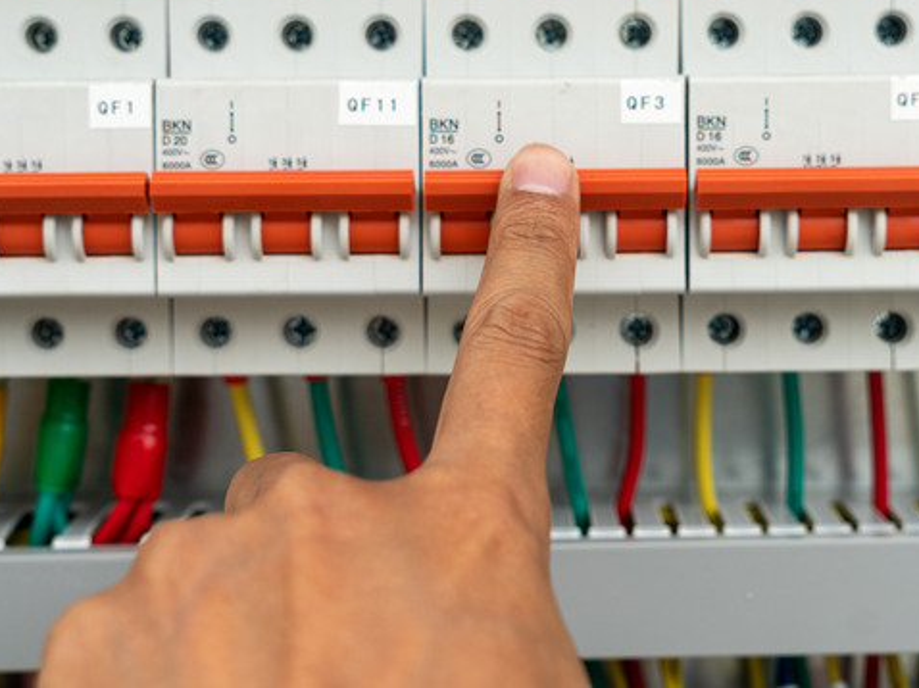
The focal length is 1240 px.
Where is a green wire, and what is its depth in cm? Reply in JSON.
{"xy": [571, 458], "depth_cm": 28.6}
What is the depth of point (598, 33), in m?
0.260
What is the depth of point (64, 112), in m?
0.250
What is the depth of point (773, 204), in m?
0.247
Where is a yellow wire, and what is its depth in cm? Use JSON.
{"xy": [704, 444], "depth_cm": 28.8}
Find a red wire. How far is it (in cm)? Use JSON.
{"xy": [633, 448], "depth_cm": 28.9}
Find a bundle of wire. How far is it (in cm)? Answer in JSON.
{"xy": [58, 456], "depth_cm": 28.0}
